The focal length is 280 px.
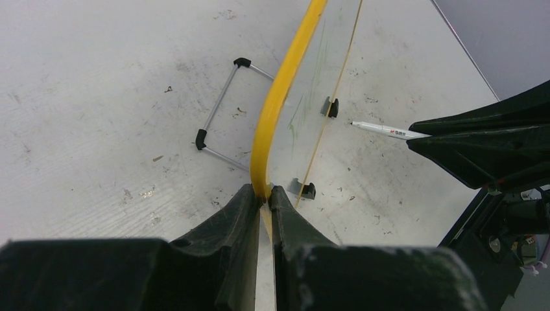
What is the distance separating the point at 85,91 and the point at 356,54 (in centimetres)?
43.0

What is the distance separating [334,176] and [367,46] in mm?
274

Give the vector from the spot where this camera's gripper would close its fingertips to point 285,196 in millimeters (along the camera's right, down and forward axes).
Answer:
(10, 0, -25)

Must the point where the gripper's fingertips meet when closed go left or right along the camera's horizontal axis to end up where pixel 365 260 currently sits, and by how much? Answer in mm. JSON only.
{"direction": "right", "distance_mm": 16}

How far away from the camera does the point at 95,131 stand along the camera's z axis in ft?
1.03

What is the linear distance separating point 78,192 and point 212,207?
142 mm

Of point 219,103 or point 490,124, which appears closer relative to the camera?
point 490,124

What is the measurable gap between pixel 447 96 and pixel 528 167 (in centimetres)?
40.8

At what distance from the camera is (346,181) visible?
42.9 cm

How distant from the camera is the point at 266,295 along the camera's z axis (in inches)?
13.40

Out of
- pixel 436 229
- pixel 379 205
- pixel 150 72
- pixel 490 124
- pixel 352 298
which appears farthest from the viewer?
pixel 436 229

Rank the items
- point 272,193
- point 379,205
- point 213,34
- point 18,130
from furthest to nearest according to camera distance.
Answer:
point 379,205 > point 213,34 > point 18,130 > point 272,193

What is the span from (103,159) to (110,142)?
22 mm

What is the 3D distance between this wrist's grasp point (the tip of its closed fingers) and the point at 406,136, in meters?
0.19

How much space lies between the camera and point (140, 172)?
321 mm

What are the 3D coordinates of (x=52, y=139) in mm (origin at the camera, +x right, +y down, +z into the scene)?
(-236, -21, 296)

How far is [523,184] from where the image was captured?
9.75 inches

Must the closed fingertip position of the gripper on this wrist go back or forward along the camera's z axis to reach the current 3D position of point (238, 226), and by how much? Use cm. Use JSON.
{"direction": "back", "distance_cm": 6.0}

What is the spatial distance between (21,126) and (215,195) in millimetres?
215

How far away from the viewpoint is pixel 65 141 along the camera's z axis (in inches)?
11.83

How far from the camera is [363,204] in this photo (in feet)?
1.41

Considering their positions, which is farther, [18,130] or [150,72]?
[150,72]

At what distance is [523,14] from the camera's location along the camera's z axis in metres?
0.61

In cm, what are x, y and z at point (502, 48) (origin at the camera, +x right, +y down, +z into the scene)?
(54.9, -26.5, 66.2)

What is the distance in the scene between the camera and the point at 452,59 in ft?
2.07

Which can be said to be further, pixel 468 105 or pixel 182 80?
pixel 468 105

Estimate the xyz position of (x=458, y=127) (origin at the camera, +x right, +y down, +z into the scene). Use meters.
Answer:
(0.176, -0.030, 0.265)
